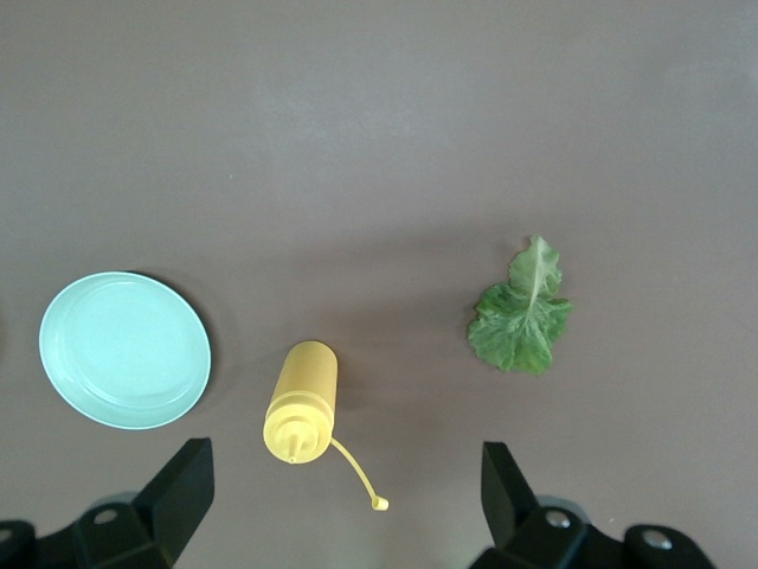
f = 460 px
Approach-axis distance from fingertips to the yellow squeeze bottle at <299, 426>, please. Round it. Projected onto the approach axis, the distance from the fingertips to the yellow squeeze bottle at <299, 426> comes to 23 cm.
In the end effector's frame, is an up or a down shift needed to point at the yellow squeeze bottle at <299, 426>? For pointing at the yellow squeeze bottle at <299, 426>, the required vertical shift in the tool frame is down.
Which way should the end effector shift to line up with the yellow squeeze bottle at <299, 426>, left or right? Horizontally, the yellow squeeze bottle at <299, 426> is offset from the gripper to the left.
